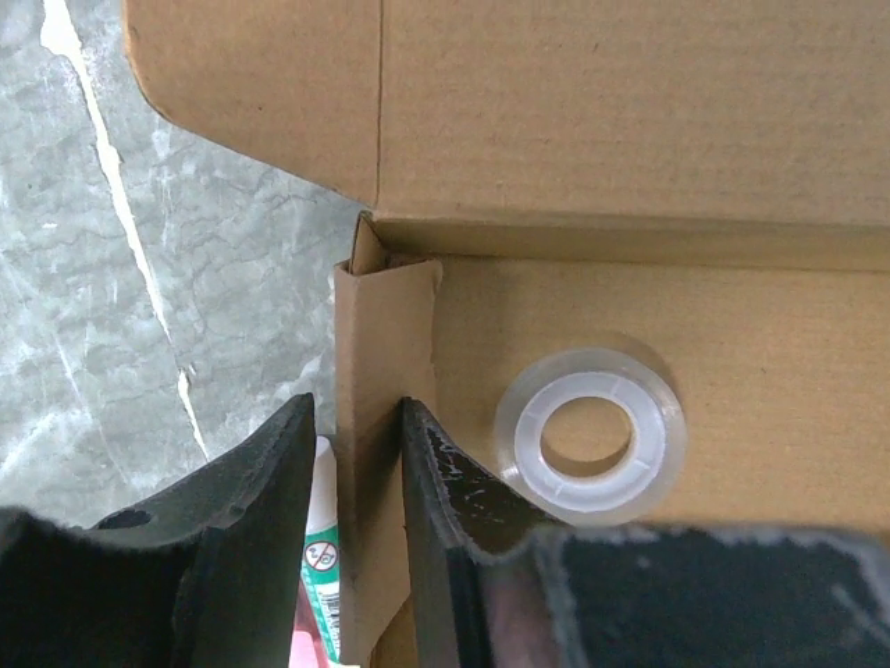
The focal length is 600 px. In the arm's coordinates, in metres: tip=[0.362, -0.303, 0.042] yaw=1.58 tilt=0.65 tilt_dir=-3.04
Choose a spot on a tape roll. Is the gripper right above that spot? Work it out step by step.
Tape roll: at (611, 497)
Spot straight below the gripper: (357, 408)
Gap right in the picture ≈ 0.073 m
Gap up in the picture ≈ -0.035 m
Picture right, in the arm's axes = (cos(yaw), sin(yaw)) = (cos(1.58), sin(1.58)) = (-0.009, 1.000)
Picture up, in the arm's axes = (-sin(yaw), cos(yaw)) = (-1.000, -0.009)
Move = gap right * picture right + gap up * picture up = 0.073 * (-0.009, 1.000) + (-0.035) * (-1.000, -0.009) = (0.034, 0.073) m
New position = tip + move = (0.362, -0.303) + (0.034, 0.073) = (0.396, -0.230) m
Length of the move = sqrt(0.034^2 + 0.073^2) = 0.081 m
Lined up (within 0.02 m)? 0.081 >= 0.02, so no
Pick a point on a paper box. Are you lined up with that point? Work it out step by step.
Paper box: at (664, 173)
Spot straight below the gripper: (357, 408)
Gap right in the picture ≈ 0.056 m
Gap up in the picture ≈ 0.055 m
Picture right, in the arm's axes = (cos(yaw), sin(yaw)) = (cos(1.58), sin(1.58)) = (-0.009, 1.000)
Picture up, in the arm's axes = (-sin(yaw), cos(yaw)) = (-1.000, -0.009)
Move = gap right * picture right + gap up * picture up = 0.056 * (-0.009, 1.000) + 0.055 * (-1.000, -0.009) = (-0.056, 0.056) m
New position = tip + move = (0.362, -0.303) + (-0.056, 0.056) = (0.306, -0.247) m
Length of the move = sqrt((-0.056)^2 + 0.056^2) = 0.079 m
Lined up (within 0.02 m)? 0.079 >= 0.02, so no
